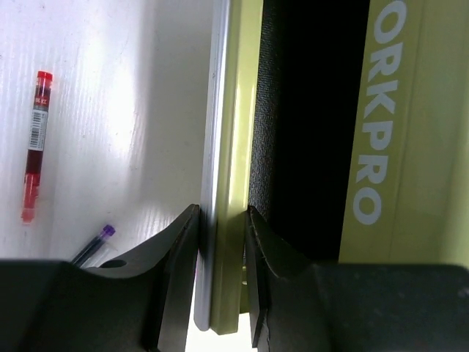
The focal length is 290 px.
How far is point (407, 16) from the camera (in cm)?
12.1
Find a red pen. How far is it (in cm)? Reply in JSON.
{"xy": [35, 139], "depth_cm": 21.5}
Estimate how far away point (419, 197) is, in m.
0.11
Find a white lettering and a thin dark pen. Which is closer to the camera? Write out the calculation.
White lettering: pixel (373, 125), depth ≈ 13.5 cm
Thin dark pen: pixel (100, 240), depth ≈ 24.0 cm
Depths: 13.5 < 24.0
Answer: white lettering
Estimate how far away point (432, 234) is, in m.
0.11
